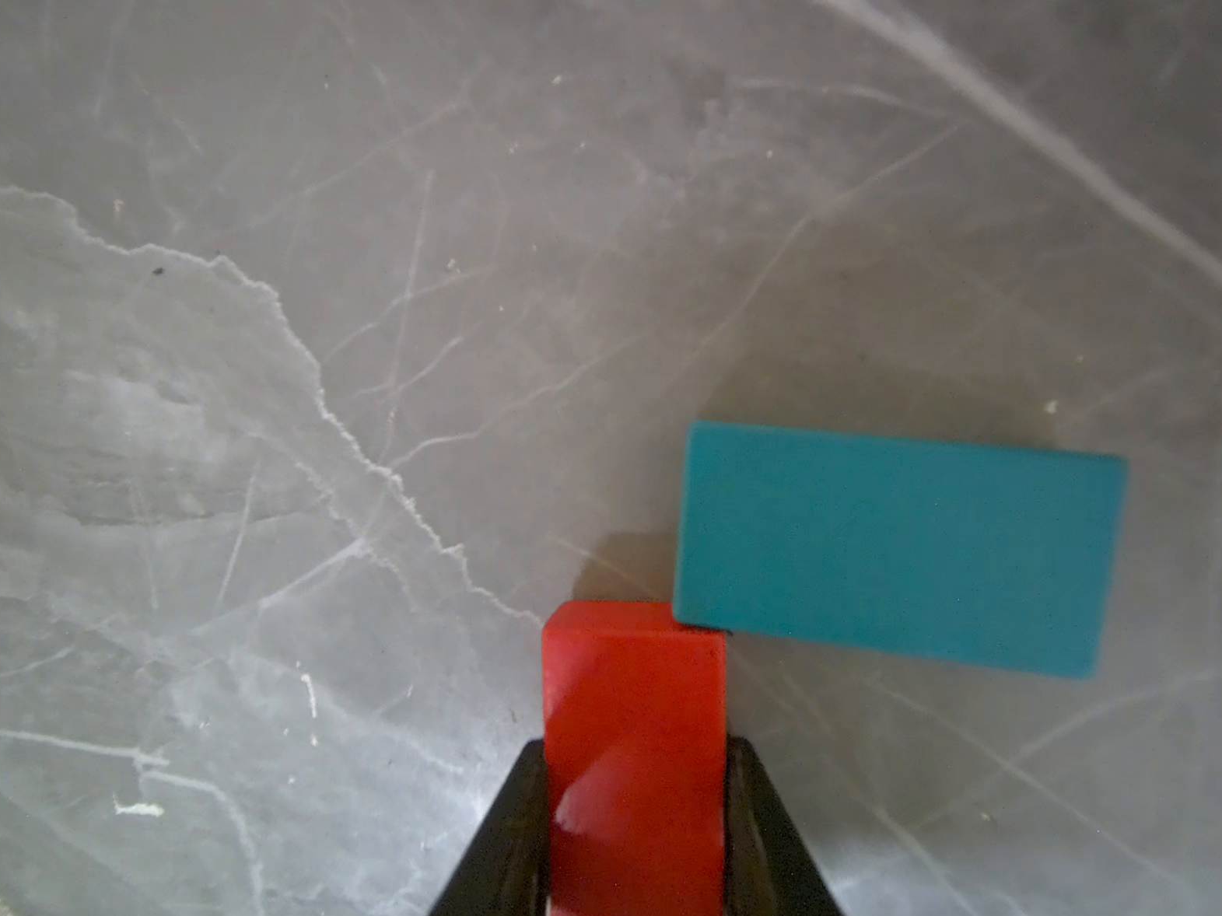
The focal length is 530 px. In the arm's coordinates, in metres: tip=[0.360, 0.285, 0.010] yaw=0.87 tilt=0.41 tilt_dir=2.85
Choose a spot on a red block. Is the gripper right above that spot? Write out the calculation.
Red block: pixel (633, 685)
Going straight down, the gripper lands at: (630, 769)
Offset right in the image ≈ 0.003 m
Offset up in the image ≈ 0.022 m
Image right, in the arm's axes = (cos(yaw), sin(yaw)) = (cos(0.87), sin(0.87)) = (0.645, 0.764)
Image up, in the arm's axes = (-sin(yaw), cos(yaw)) = (-0.764, 0.645)
Move = offset right · image right + offset up · image up = 0.003 · (0.645, 0.764) + 0.022 · (-0.764, 0.645) = (-0.015, 0.016) m
Target = tip + move = (0.360, 0.285) + (-0.015, 0.016) = (0.345, 0.301) m
Distance to move = √((-0.015)² + 0.016²) = 0.022 m
Lined up (within 0.02 m)? 0.022 ≥ 0.02, so no
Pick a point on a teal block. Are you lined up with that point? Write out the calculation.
Teal block: pixel (900, 547)
Going straight down, the gripper lands at: (630, 769)
Offset right in the image ≈ 0.040 m
Offset up in the image ≈ 0.043 m
Image right, in the arm's axes = (cos(yaw), sin(yaw)) = (cos(0.87), sin(0.87)) = (0.645, 0.764)
Image up, in the arm's axes = (-sin(yaw), cos(yaw)) = (-0.764, 0.645)
Move = offset right · image right + offset up · image up = 0.040 · (0.645, 0.764) + 0.043 · (-0.764, 0.645) = (-0.007, 0.058) m
Target = tip + move = (0.360, 0.285) + (-0.007, 0.058) = (0.353, 0.343) m
Distance to move = √((-0.007)² + 0.058²) = 0.058 m
Lined up (within 0.02 m)? 0.058 ≥ 0.02, so no
